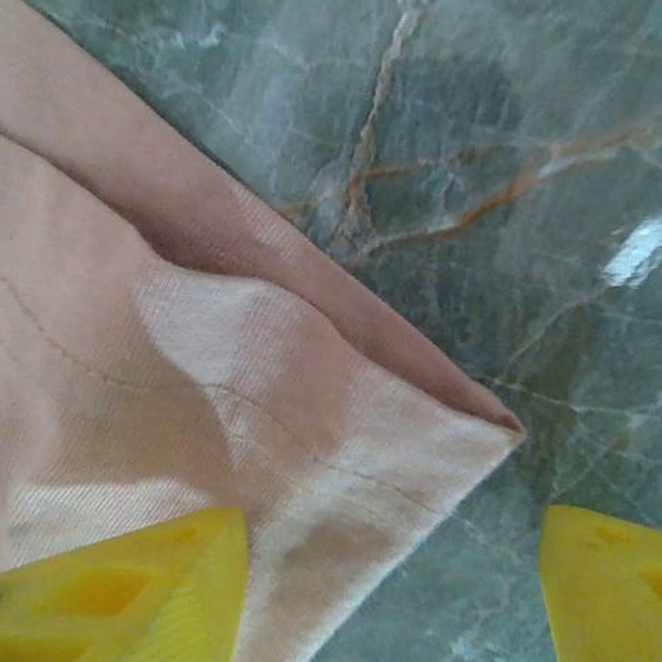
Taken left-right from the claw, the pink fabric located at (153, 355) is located 1.5in left.
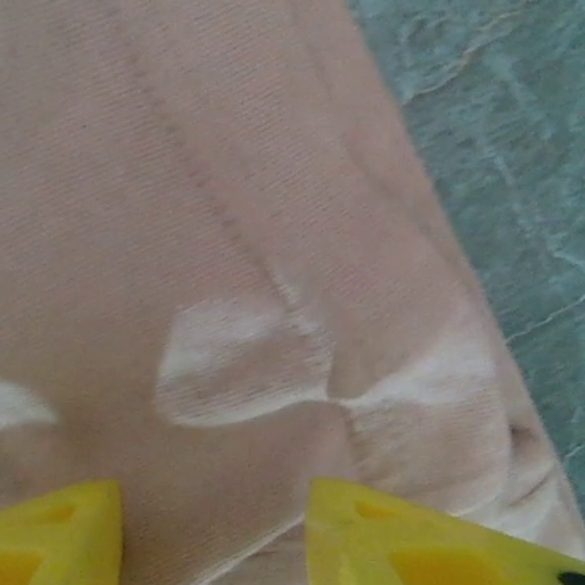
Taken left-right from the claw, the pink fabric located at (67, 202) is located 0.8in left.
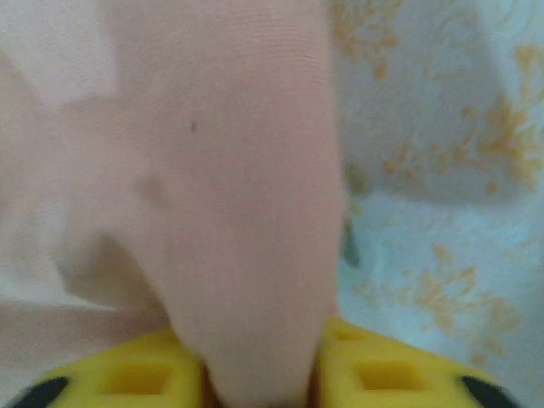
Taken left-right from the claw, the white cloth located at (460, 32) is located 2.7in right.
